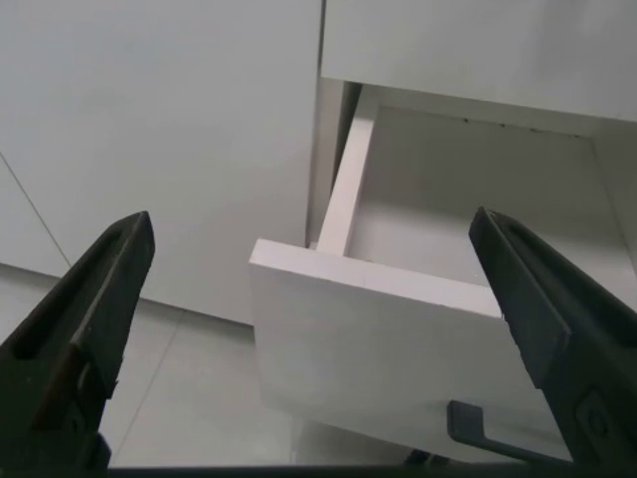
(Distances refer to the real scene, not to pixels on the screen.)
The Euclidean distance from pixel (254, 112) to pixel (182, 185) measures 12.3 cm.
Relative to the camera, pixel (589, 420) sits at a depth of 8.3 cm.
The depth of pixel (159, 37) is 31.4 cm.
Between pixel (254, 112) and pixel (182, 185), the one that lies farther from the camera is pixel (182, 185).
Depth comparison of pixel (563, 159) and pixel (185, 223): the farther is pixel (563, 159).
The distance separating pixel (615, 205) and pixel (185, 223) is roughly 47.7 cm.
